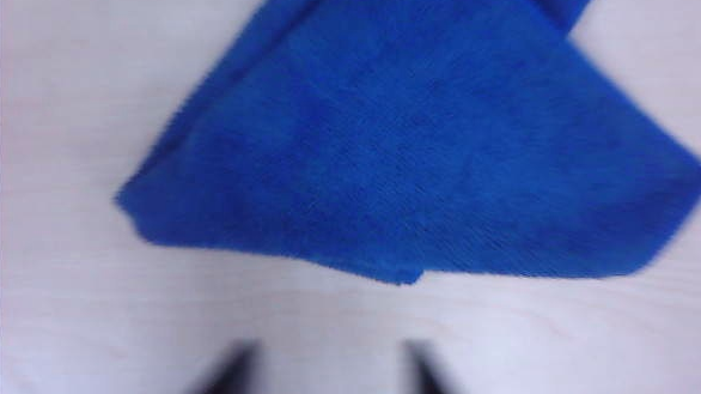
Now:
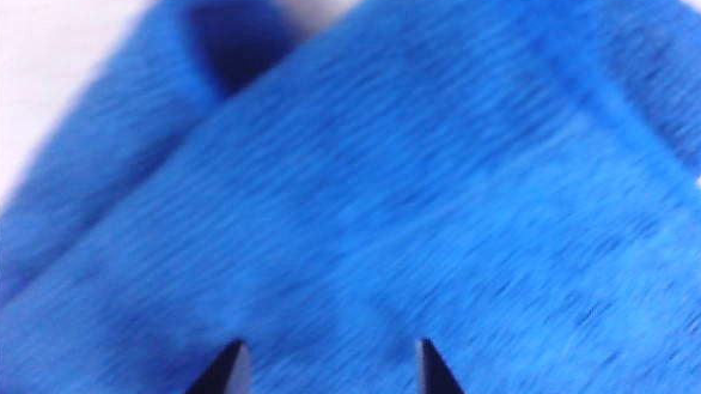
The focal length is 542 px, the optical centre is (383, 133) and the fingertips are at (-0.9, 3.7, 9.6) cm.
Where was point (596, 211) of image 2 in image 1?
[509, 43]
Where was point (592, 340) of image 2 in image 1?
[519, 123]
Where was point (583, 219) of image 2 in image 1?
[505, 49]
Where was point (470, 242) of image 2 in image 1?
[451, 57]
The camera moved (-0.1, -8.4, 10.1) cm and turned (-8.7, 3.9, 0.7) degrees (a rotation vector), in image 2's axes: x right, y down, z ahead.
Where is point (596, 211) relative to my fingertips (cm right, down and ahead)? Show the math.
Same point in image 1: (509, 43)
Lens distortion: small
Corrected for the turn = (509, 43) rotated by (8.7, -3.9, -0.7) degrees = (473, -44)
Disparity in y = -44 - 211 = -255 px
Pixels from centre = -44 - 133 = -177 px
Depth = (focal length · move down - pixels from centre · move ahead) / disparity = (542 · (-8.4) - (-177) · 10.1) / (-255) = (-4552.8 - (-1787.7)) / (-255) = -2765.1 / (-255) = 10.8 cm
Right of the camera = (x - centre x) · depth / focal length = (596 - 383) · 10.8 / 542 = 4.2 cm
Down from the camera = (y - centre y) · depth / focal length = (211 - 133) · 10.8 / 542 = 1.6 cm
From the fingertips = (right, down, depth) - fingertips = (4.2, 1.6, 10.8) - (-0.9, 3.7, 9.6) = (5.1, -2.1, 1.2) cm
Between the fingers? no
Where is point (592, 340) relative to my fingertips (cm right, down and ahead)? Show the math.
Same point in image 1: (519, 123)
Lens distortion: small
Corrected for the turn = (519, 123) rotated by (8.7, -3.9, -0.7) degrees = (481, 39)
Disparity in y = 39 - 340 = -301 px
Pixels from centre = 39 - 133 = -94 px
Depth = (focal length · move down - pixels from centre · move ahead) / disparity = (542 · (-8.4) - (-94) · 10.1) / (-301) = (-4552.8 - (-949.4)) / (-301) = -3603.4 / (-301) = 12.0 cm
Right of the camera = (x - centre x) · depth / focal length = (592 - 383) · 12.0 / 542 = 4.6 cm
Down from the camera = (y - centre y) · depth / focal length = (340 - 133) · 12.0 / 542 = 4.6 cm
From the fingertips = (right, down, depth) - fingertips = (4.6, 4.6, 12.0) - (-0.9, 3.7, 9.6) = (5.5, 0.9, 2.4) cm
Between the fingers? no
